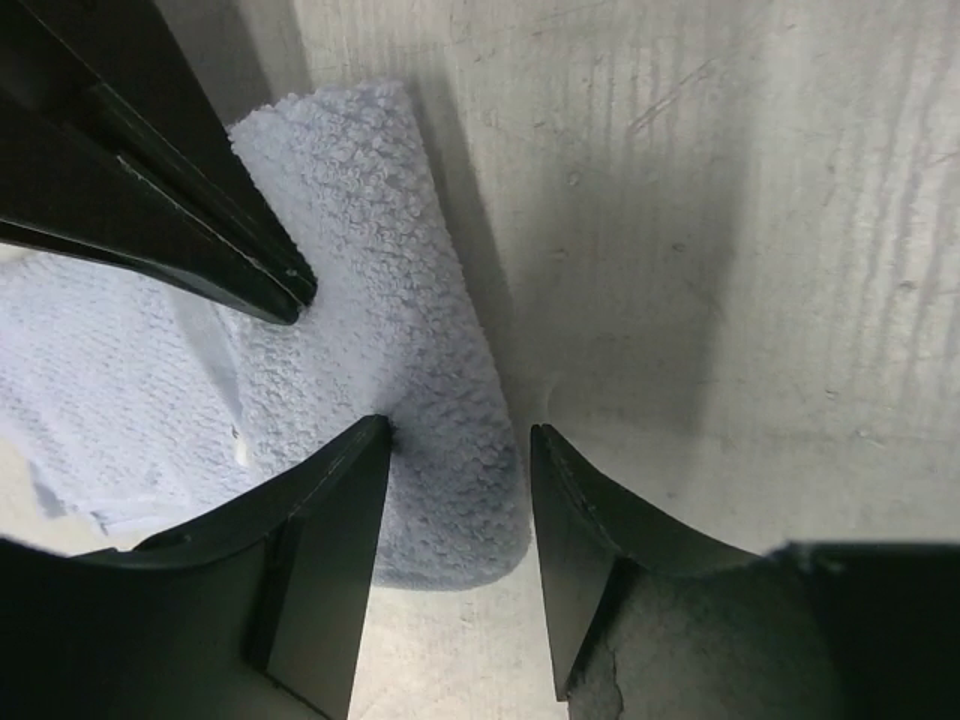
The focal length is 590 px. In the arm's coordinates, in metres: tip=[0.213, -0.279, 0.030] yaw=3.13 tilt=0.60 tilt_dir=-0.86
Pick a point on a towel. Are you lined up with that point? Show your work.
Towel: pixel (387, 341)
Where the gripper would land, going straight down: (457, 434)
Gap right in the image ≈ -0.017 m
Gap up in the image ≈ 0.024 m
Image right, in the arm's axes = (cos(yaw), sin(yaw)) = (cos(3.13), sin(3.13)) = (-1.000, 0.012)
Image up, in the arm's axes = (-sin(yaw), cos(yaw)) = (-0.012, -1.000)
Move = gap right · image right + gap up · image up = -0.017 · (-1.000, 0.012) + 0.024 · (-0.012, -1.000) = (0.017, -0.024) m
Target = tip + move = (0.213, -0.279) + (0.017, -0.024) = (0.230, -0.303) m
Length of the move = √(0.017² + (-0.024)²) = 0.029 m
Lined up (within 0.02 m)? 0.029 ≥ 0.02, so no
